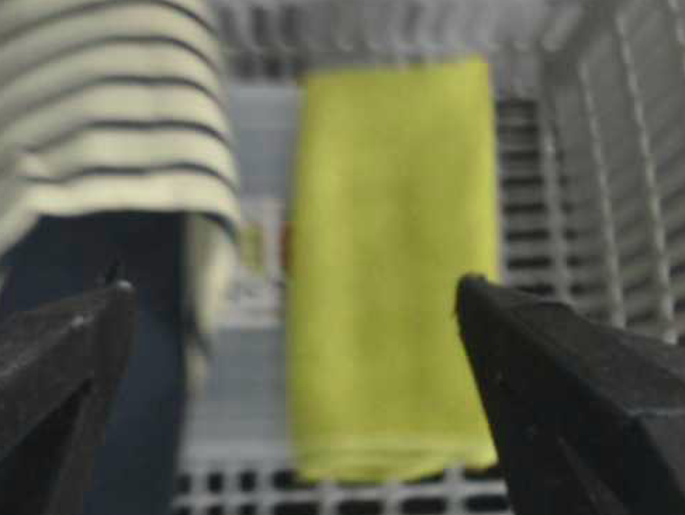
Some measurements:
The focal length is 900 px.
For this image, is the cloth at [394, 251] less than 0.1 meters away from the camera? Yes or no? no
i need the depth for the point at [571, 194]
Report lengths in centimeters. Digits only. 43.1
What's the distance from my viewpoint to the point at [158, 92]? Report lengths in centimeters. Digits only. 31.4
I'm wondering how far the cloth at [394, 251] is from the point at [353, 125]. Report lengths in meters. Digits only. 0.052
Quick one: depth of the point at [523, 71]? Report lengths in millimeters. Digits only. 453
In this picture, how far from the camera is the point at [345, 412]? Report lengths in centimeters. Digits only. 29.6
